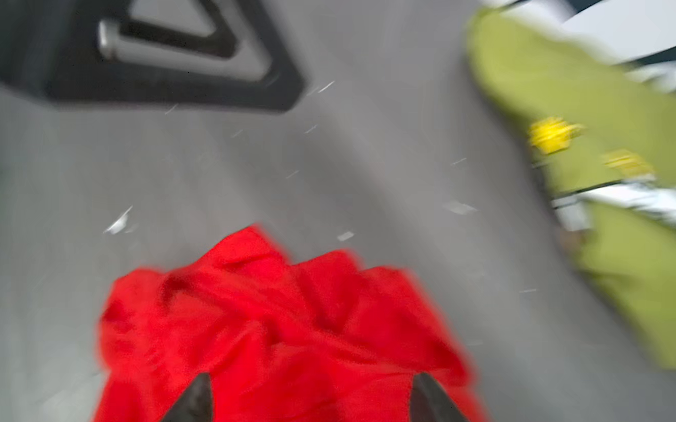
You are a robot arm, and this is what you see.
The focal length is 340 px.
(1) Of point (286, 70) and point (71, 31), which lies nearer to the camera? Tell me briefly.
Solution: Point (286, 70) and point (71, 31) differ in depth, and the closer of them is point (71, 31).
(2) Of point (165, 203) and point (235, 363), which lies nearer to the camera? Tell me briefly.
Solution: Point (165, 203) and point (235, 363) differ in depth, and the closer of them is point (235, 363).
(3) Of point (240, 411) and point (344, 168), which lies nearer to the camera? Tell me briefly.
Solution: Point (240, 411) and point (344, 168) differ in depth, and the closer of them is point (240, 411).
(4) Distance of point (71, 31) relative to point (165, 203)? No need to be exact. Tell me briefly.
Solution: Taking depth into account, point (165, 203) and point (71, 31) are 214 mm apart.
